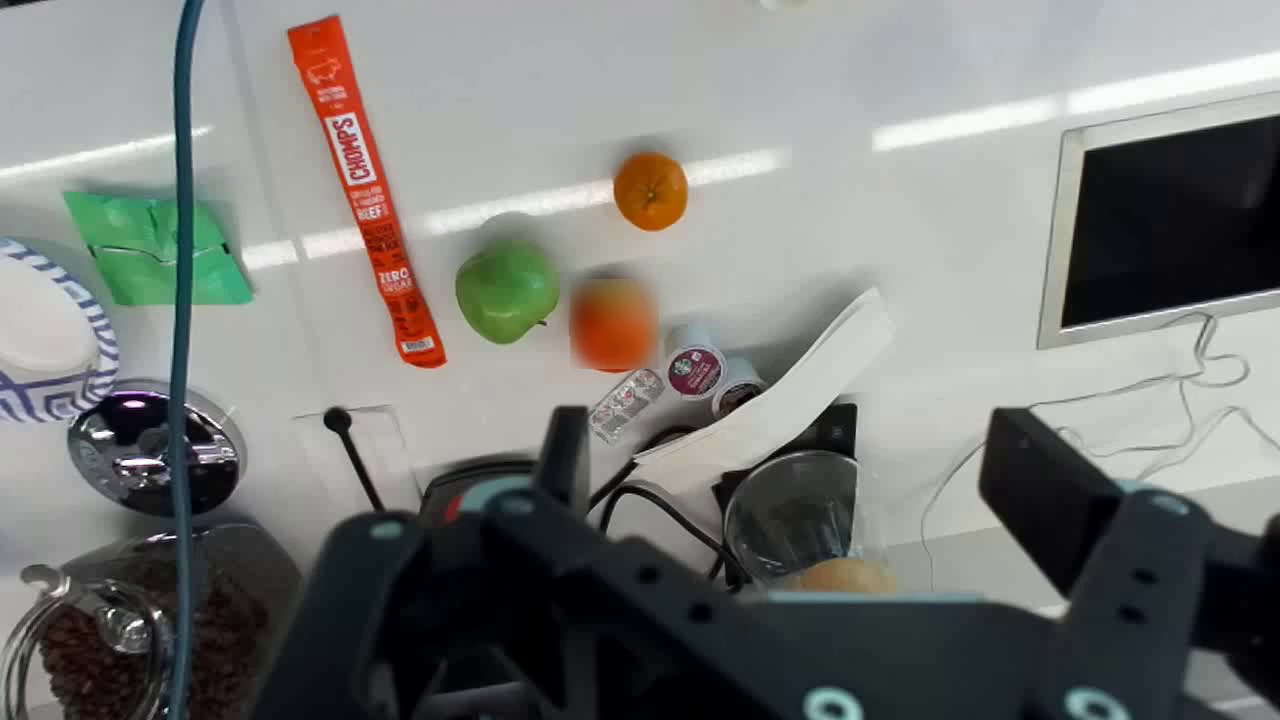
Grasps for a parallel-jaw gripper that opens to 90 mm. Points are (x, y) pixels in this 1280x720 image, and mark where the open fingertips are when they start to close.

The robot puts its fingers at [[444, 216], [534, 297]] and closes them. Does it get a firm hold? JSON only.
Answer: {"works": false, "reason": "finger_hits_object"}

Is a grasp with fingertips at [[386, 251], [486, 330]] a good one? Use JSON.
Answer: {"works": false, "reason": "finger_hits_object"}

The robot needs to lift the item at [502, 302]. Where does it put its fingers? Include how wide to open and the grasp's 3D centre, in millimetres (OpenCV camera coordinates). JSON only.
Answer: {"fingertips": [[479, 241], [531, 334]], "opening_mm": 80, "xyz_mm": [-100, -53, 527]}

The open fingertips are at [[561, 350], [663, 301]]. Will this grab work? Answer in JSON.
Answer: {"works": true}

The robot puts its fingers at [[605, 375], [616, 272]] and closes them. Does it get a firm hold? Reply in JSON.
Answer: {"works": true}

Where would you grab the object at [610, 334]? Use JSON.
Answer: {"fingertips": [[559, 327], [665, 320]]}

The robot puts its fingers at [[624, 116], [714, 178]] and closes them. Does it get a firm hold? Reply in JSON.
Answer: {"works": false, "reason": "slips"}

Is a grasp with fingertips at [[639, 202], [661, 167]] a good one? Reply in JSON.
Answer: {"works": false, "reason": "too_narrow"}

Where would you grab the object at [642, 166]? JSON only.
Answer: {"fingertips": [[600, 198], [698, 172]]}

